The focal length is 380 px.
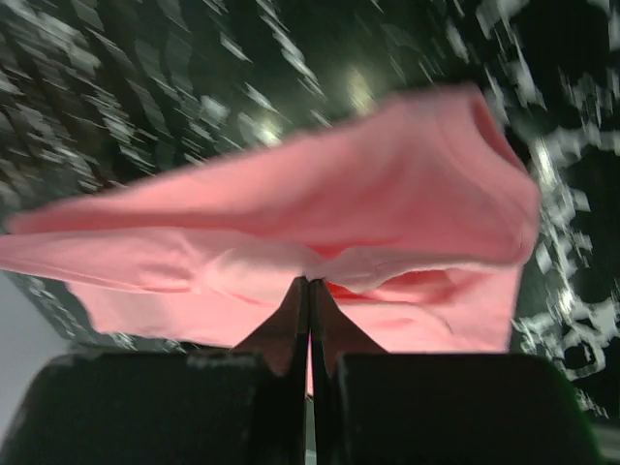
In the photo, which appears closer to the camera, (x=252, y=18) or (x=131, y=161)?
(x=252, y=18)

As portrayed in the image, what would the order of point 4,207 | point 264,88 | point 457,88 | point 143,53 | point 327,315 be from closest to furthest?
point 327,315, point 457,88, point 264,88, point 143,53, point 4,207

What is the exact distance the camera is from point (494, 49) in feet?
0.60

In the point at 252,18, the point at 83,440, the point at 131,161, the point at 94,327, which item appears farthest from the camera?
the point at 94,327

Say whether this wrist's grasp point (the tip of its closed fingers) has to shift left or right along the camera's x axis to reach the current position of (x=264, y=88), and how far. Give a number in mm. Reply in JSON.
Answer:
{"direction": "left", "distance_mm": 31}

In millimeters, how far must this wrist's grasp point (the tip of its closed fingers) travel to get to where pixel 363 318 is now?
167

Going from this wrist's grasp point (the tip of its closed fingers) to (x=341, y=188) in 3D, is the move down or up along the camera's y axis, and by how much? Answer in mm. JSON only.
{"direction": "up", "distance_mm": 52}

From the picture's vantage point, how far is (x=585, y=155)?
191 mm

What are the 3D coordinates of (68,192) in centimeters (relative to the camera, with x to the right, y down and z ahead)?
(-28.5, -5.1, 43.5)

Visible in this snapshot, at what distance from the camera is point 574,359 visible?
0.26 m

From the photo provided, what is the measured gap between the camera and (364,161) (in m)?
0.24

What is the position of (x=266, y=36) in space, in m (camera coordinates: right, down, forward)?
(-0.029, -0.123, 0.231)

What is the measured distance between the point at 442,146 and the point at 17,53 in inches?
15.08

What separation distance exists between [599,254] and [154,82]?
32.3 centimetres

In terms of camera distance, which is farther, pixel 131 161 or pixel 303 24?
pixel 131 161

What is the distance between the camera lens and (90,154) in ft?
1.24

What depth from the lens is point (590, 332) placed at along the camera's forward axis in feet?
0.80

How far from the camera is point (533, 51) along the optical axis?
17.8 cm

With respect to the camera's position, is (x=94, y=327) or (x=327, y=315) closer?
(x=327, y=315)

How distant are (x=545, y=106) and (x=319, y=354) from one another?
0.18 meters

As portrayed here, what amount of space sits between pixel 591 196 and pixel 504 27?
99mm

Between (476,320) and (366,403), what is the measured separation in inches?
10.79

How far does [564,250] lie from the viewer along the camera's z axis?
222 millimetres

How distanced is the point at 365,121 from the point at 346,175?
0.127 ft

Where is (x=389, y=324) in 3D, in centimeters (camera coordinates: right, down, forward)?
(6.1, 7.0, 30.3)

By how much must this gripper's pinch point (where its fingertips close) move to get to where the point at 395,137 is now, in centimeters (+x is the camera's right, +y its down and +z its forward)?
(5.1, -7.9, 7.9)

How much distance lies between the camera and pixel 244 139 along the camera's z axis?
282mm
